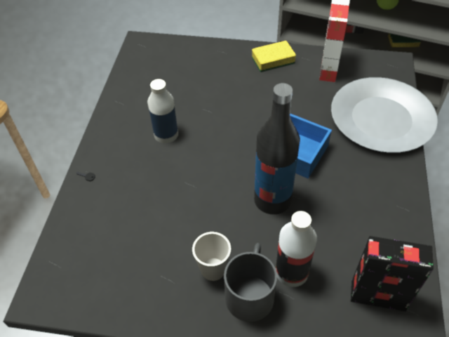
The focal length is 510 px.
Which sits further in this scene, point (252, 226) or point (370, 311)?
point (252, 226)

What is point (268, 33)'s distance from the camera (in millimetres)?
2457

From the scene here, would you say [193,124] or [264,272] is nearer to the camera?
[264,272]

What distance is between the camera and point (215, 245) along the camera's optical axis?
3.021 feet

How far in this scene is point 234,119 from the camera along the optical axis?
1.174 m

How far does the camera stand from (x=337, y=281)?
3.015 feet

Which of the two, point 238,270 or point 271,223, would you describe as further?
point 271,223

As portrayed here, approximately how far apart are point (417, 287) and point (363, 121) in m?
0.459

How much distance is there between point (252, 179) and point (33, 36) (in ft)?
6.086

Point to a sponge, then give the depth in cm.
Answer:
(273, 56), 126.3 cm

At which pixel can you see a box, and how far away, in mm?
(391, 273), 790 mm

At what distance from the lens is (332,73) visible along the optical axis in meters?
1.223

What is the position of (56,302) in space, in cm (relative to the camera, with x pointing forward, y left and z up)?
(90.6, 30.0, -23.9)

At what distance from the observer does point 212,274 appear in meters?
0.895

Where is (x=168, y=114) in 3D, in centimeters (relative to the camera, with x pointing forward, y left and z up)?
(106.9, 11.8, 11.3)

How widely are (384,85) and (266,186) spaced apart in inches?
18.39

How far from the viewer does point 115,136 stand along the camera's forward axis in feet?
3.770

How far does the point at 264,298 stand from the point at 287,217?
0.230 m

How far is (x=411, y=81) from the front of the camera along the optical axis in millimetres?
1241
